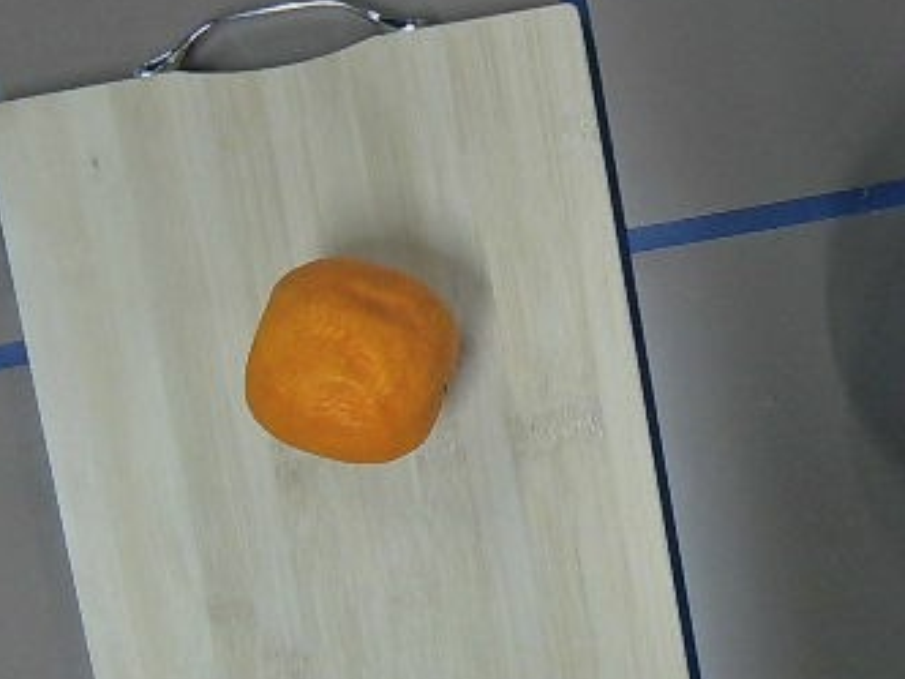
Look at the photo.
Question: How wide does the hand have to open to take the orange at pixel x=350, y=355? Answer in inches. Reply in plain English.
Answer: Edge to edge, the orange at pixel x=350, y=355 spans 2.8 in.

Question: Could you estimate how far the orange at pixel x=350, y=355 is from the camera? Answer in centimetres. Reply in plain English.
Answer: From where the picture was taken, the orange at pixel x=350, y=355 is about 44.3 cm away.

